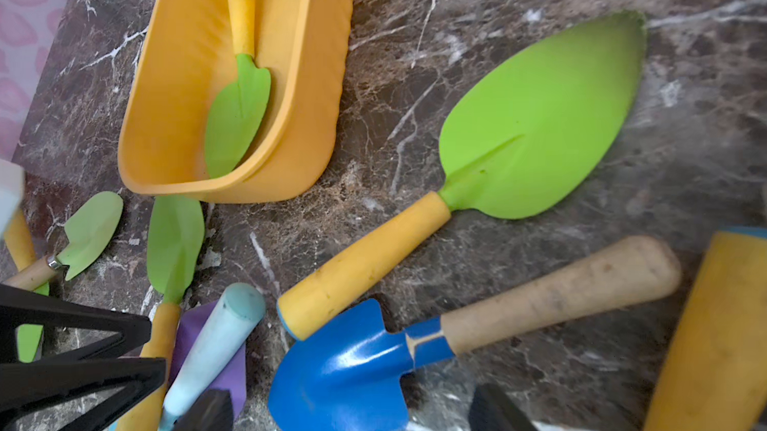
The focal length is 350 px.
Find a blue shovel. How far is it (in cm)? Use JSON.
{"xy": [341, 378], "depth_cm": 18.7}
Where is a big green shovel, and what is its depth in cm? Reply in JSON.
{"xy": [544, 116], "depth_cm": 16.9}
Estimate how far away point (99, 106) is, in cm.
44.7
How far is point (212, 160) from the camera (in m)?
0.278
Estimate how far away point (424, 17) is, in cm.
22.8
